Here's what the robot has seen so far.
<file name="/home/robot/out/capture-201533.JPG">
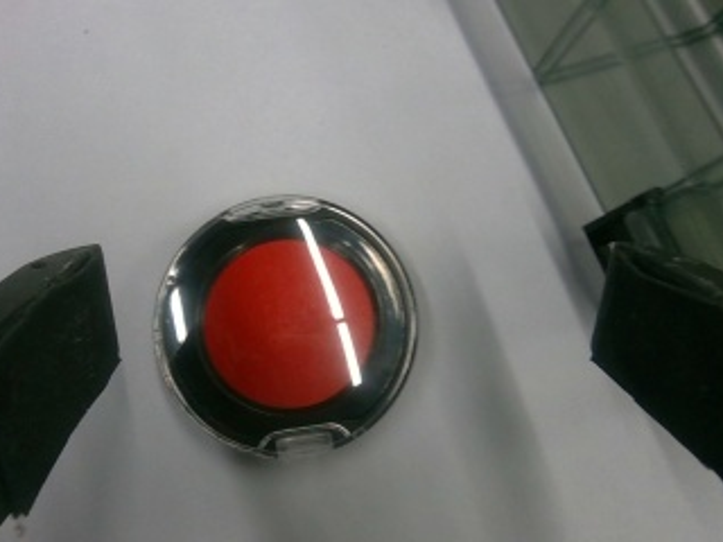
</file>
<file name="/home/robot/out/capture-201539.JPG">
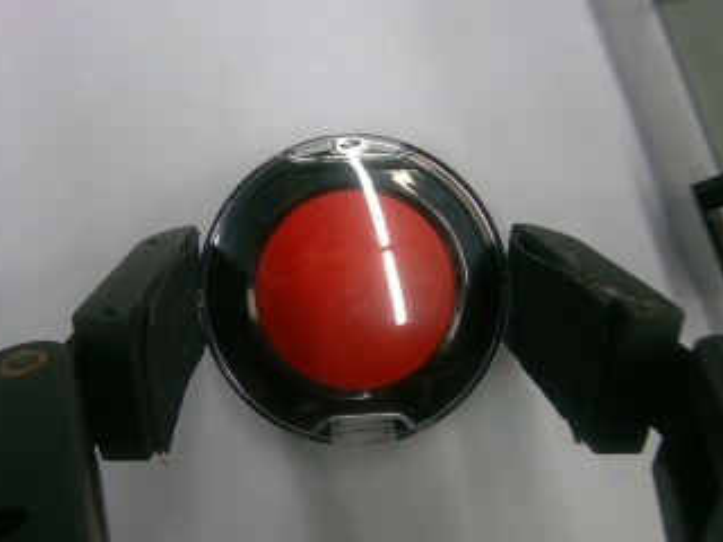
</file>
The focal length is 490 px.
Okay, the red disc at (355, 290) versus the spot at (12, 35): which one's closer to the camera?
the red disc at (355, 290)
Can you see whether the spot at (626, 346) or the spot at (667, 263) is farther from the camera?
the spot at (667, 263)
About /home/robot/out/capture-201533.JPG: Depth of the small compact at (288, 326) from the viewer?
approx. 11 centimeters
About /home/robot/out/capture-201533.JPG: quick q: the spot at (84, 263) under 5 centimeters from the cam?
no
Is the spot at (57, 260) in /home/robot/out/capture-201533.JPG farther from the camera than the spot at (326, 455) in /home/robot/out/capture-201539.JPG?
no
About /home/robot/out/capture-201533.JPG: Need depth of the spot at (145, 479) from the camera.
approx. 11 centimeters
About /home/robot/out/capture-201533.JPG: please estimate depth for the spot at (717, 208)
approx. 10 centimeters
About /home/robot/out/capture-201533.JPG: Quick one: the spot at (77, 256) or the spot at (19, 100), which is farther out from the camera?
the spot at (19, 100)
